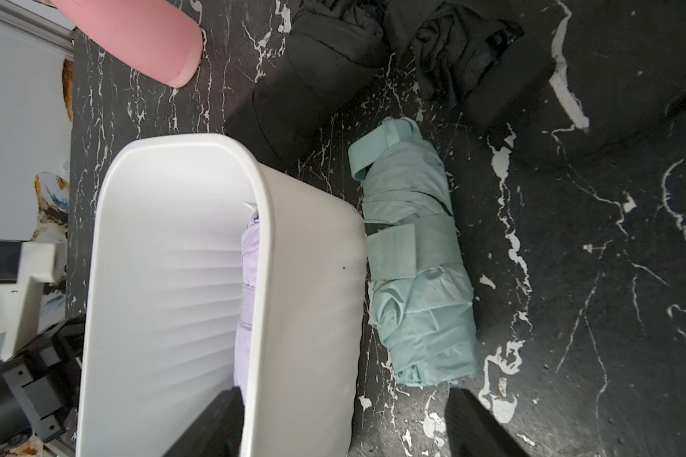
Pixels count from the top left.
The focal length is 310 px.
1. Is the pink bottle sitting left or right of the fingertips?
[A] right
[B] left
B
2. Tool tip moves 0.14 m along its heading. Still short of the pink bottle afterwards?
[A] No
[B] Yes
B
